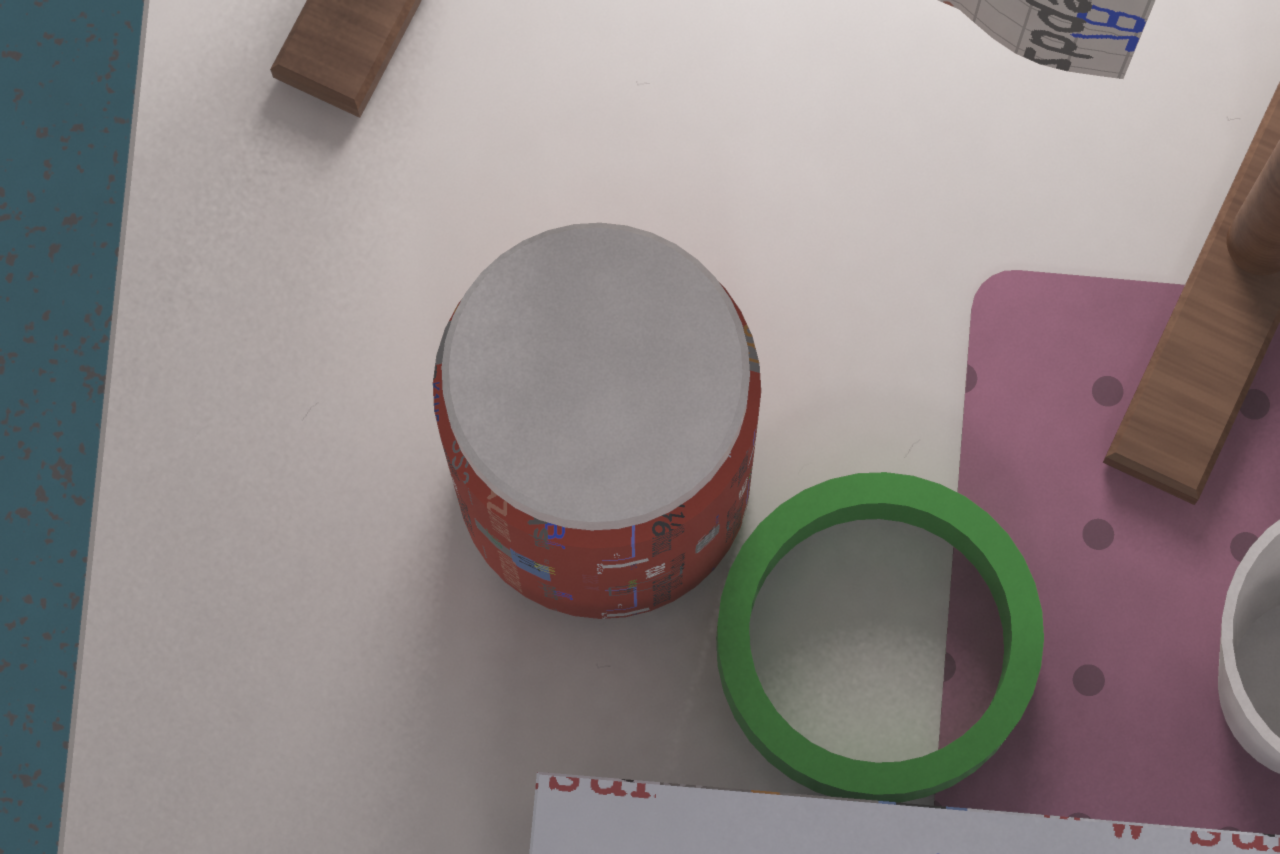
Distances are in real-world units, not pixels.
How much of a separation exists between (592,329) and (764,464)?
0.476 ft

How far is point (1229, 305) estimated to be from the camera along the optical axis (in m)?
1.039

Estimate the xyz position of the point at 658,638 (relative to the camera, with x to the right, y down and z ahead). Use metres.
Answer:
(0.005, 0.063, 1.032)

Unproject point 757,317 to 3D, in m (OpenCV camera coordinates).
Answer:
(0.036, -0.033, 1.054)

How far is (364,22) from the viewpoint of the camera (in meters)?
1.060

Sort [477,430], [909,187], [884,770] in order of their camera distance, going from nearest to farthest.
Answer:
[477,430] < [884,770] < [909,187]

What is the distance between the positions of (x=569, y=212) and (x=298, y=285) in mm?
85

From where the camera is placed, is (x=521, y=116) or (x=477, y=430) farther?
(x=521, y=116)

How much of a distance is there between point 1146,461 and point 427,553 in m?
0.215

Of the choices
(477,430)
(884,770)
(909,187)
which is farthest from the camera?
(909,187)

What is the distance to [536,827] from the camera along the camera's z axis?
3.089 ft

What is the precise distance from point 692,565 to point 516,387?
107 millimetres

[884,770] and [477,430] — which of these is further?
[884,770]

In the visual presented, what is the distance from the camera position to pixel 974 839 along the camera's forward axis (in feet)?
3.085

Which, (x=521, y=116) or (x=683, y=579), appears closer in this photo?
(x=683, y=579)

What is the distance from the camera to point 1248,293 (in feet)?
3.410

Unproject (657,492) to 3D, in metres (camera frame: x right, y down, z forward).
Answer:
(0.005, 0.017, 0.902)

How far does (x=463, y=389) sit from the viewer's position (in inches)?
35.78

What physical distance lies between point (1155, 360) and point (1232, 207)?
0.053 m

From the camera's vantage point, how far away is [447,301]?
1.055 meters

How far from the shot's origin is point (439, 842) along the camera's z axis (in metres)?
1.019

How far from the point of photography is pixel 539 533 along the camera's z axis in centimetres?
91.9

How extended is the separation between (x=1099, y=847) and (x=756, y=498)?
0.164 metres
